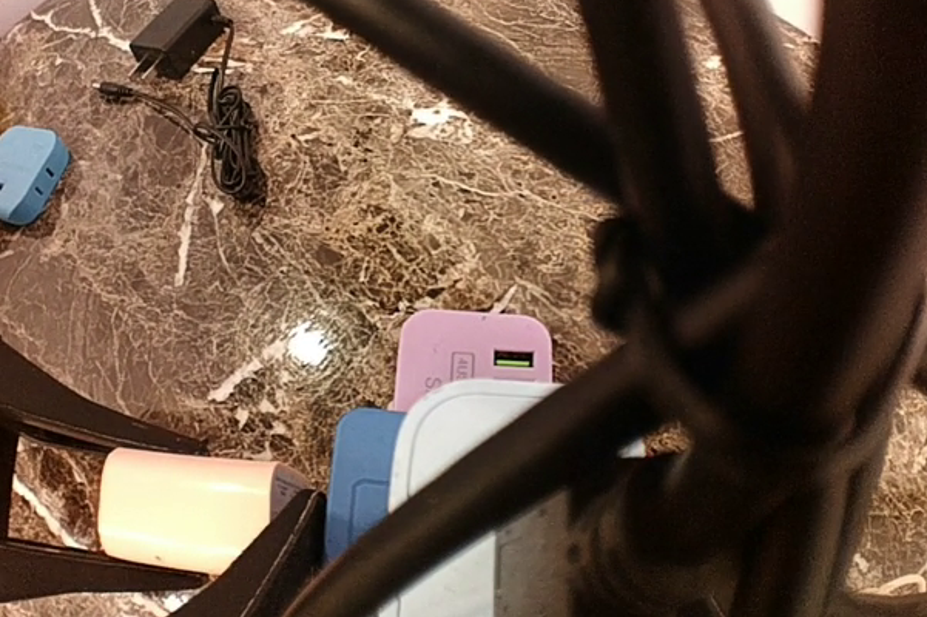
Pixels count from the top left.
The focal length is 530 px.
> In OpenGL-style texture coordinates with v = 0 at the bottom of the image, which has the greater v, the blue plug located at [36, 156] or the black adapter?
the black adapter
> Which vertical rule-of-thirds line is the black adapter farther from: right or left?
right
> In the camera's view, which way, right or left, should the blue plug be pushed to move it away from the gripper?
left
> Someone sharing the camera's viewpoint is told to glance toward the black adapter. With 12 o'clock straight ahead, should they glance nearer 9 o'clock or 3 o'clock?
9 o'clock
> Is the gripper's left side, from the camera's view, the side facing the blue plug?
yes
